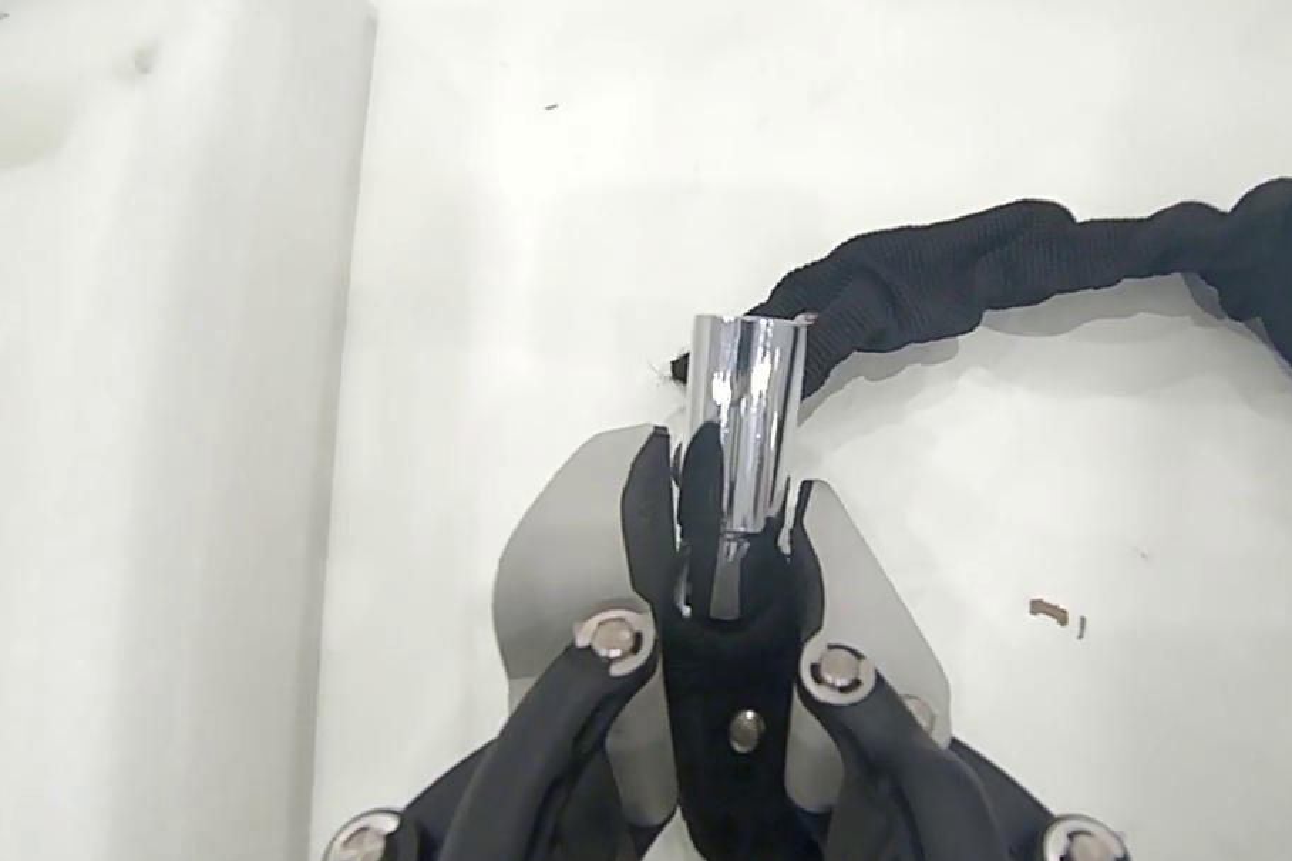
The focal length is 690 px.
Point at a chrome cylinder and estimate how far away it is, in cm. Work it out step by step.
Pixel: (744, 362)
Edges: (721, 620), (751, 317)
Size in the image = √((751 - 721)² + (620 - 317)²) = 304 px
Physical size ≈ 5.0 cm
Depth = focal length · physical size / size in the image = 690 · 5.0 / 304 = 11.3 cm
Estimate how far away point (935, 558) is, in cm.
13.9
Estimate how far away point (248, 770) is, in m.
0.12
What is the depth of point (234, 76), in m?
0.13
